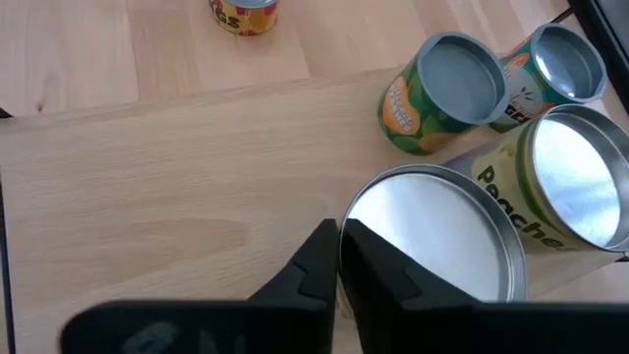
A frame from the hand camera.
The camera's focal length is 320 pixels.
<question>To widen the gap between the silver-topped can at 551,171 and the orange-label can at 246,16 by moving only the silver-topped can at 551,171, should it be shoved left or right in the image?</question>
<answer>right</answer>
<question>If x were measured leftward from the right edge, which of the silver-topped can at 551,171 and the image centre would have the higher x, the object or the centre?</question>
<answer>the centre</answer>
